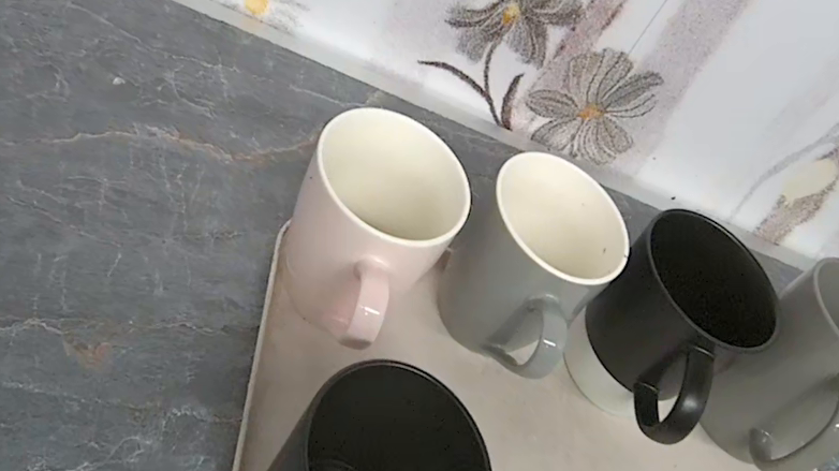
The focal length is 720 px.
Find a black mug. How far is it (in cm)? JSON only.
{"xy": [711, 293], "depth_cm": 42.5}
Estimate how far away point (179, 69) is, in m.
0.480
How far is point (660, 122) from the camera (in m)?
0.592
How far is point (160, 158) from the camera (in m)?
0.432
